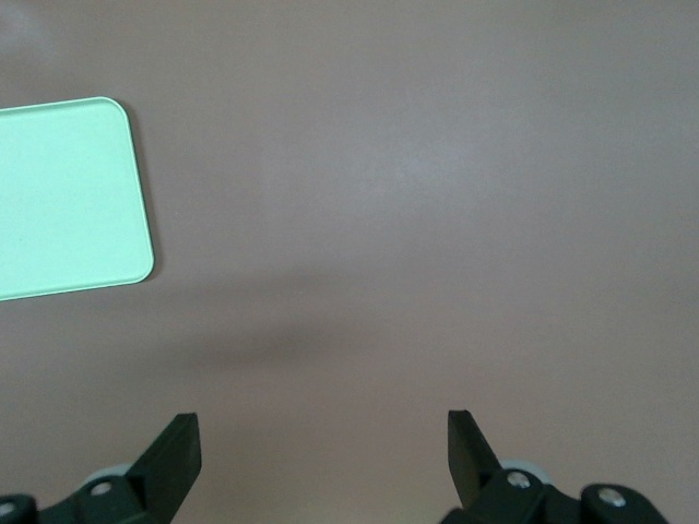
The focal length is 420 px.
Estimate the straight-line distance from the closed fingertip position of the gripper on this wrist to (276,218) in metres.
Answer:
0.482

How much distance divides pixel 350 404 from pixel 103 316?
397 millimetres

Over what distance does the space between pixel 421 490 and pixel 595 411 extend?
0.994ft

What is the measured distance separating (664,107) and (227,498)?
0.887m

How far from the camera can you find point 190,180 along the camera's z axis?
24.04 inches

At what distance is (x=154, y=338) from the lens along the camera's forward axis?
0.636 m

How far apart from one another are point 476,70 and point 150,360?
0.645 meters

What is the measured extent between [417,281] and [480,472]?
523mm

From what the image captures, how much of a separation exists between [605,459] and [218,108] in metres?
0.802

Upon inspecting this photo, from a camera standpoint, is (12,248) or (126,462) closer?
(12,248)

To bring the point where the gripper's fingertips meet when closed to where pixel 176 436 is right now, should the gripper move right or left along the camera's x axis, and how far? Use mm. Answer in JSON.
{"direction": "left", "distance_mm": 44}

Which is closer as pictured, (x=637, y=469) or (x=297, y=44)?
(x=297, y=44)

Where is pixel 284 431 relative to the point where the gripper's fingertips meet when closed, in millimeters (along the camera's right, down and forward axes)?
(-95, 202, 492)

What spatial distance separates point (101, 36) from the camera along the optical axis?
585mm

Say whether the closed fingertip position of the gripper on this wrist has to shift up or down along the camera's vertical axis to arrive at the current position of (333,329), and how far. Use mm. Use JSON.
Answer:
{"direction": "down", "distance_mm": 39}

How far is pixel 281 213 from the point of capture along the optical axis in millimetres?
618

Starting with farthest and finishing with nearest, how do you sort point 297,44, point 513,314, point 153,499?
point 513,314, point 297,44, point 153,499

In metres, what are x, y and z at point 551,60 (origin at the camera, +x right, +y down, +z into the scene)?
(0.283, -0.290, 0.597)

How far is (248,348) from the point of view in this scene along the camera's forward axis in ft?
2.100

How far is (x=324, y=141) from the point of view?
23.88 inches

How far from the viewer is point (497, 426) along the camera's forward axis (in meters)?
0.659

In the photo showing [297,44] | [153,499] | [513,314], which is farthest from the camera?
[513,314]

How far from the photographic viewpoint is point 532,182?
24.27 inches

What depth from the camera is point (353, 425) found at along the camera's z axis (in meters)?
0.656

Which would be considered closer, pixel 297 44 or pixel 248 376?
pixel 297 44

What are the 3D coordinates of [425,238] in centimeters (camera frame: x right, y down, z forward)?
(10.8, -3.7, 62.4)

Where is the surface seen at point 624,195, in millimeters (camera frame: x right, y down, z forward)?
(402, -100, 620)
